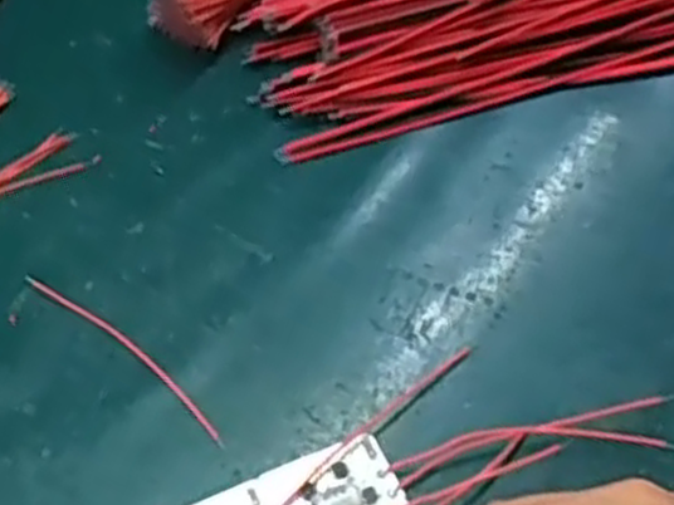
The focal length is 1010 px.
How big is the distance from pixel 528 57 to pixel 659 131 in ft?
0.207

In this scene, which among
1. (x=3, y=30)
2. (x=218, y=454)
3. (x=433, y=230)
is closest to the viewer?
(x=218, y=454)

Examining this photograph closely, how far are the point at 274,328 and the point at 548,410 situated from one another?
3.82 inches

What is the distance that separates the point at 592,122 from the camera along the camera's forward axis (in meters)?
0.416

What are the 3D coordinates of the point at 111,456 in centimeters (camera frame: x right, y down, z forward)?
(-7.2, 6.6, 32.3)

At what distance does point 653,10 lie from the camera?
1.478 ft

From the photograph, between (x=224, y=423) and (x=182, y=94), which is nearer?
(x=224, y=423)

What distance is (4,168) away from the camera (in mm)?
390

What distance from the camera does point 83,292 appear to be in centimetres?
36.0

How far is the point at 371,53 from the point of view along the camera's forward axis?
426 mm

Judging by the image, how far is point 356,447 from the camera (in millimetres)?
327

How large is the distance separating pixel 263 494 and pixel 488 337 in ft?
0.320

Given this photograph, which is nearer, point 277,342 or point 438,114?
point 277,342

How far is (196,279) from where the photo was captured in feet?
1.204

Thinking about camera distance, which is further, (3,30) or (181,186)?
(3,30)

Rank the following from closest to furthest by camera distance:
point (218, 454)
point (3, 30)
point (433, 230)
point (218, 454), point (433, 230), point (3, 30)

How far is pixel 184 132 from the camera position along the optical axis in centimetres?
41.1

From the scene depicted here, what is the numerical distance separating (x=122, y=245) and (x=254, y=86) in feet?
0.312

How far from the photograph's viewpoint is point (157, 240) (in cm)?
37.7

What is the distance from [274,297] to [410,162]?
8.5 cm

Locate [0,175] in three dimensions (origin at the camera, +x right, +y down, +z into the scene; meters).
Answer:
(-0.131, -0.030, 0.388)

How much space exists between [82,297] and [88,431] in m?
0.053

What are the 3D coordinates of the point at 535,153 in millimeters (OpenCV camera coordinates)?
(80, -40, 410)
